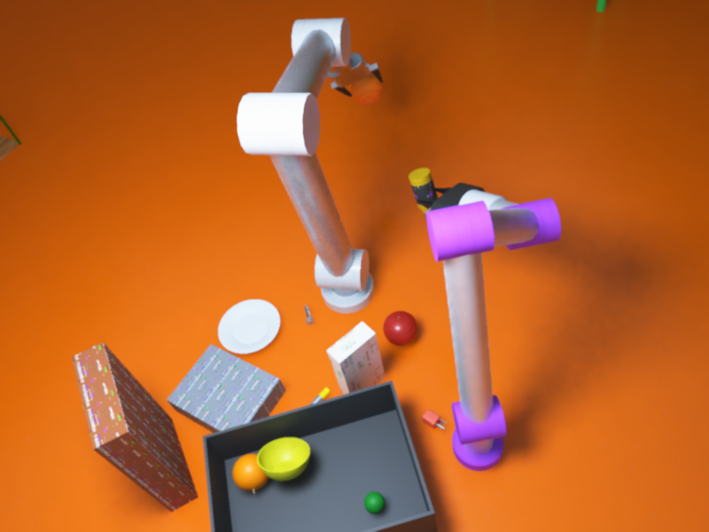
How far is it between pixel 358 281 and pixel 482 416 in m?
0.432

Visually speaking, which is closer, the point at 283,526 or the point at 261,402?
the point at 283,526

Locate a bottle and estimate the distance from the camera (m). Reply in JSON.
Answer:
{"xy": [423, 187], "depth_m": 1.212}

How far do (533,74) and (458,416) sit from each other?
1234mm

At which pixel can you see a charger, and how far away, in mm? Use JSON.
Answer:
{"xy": [432, 419], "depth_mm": 1243}

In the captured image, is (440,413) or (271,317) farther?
(271,317)

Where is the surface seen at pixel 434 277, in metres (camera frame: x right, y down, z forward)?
(0.192, 0.029, 1.488)

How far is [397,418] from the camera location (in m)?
1.279

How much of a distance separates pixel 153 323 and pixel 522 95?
4.038 ft

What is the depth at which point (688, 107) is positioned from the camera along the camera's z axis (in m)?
1.716

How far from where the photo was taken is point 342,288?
1.410 metres

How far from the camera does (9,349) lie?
154.4 cm

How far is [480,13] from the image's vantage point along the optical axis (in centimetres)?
214.8

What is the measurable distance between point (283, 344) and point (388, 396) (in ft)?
1.031

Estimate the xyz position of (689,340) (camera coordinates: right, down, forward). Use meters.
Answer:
(0.699, 0.154, 1.295)

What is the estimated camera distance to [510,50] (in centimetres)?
199.3

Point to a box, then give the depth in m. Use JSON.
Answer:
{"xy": [357, 360], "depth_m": 1.218}

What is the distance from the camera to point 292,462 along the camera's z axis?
1221mm

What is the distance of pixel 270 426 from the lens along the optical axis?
1.214m

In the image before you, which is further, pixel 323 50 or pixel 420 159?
pixel 420 159
